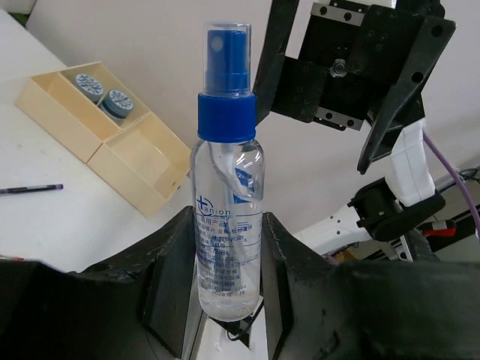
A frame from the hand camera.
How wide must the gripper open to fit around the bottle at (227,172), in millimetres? I'd put it at 29 mm.
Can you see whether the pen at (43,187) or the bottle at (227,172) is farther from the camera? The more distant is the pen.
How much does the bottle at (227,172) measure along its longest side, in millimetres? It comes to about 126 mm.
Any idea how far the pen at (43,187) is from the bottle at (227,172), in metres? Around 0.498 m, point to point.
